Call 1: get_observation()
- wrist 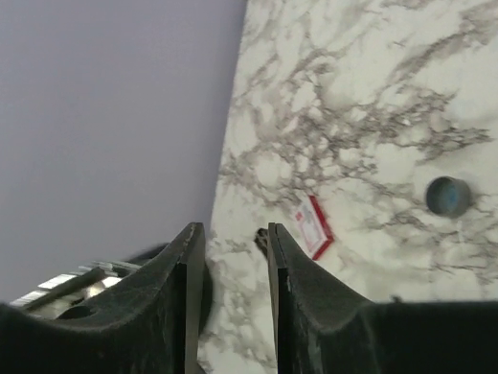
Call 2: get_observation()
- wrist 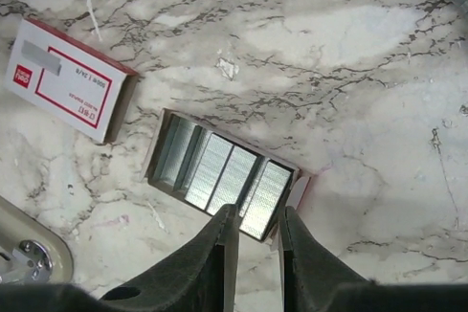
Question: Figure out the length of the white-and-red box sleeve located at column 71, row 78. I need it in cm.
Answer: 6.9 centimetres.

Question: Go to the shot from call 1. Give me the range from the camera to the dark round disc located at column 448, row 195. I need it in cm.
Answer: Depth: 33.2 centimetres.

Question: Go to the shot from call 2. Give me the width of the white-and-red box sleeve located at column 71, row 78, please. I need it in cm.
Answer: Approximately 4.0 centimetres.

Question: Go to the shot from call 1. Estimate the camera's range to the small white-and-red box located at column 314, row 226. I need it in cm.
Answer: 48.4 centimetres from the camera.

